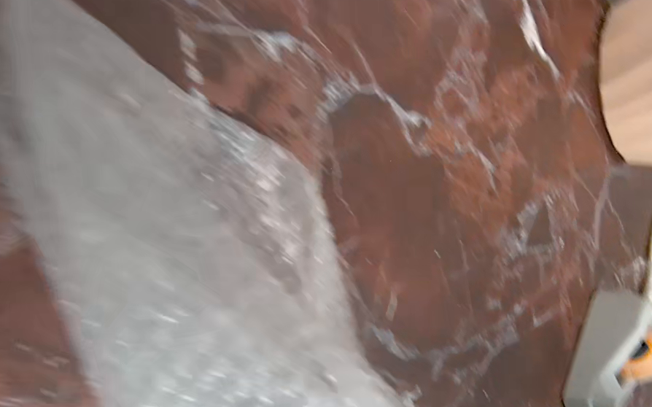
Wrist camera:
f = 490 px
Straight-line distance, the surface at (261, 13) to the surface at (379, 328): 15.9 cm.
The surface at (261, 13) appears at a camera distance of 23.4 cm.
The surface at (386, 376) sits 26.9 cm from the camera.
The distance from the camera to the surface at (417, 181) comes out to 29.1 cm.
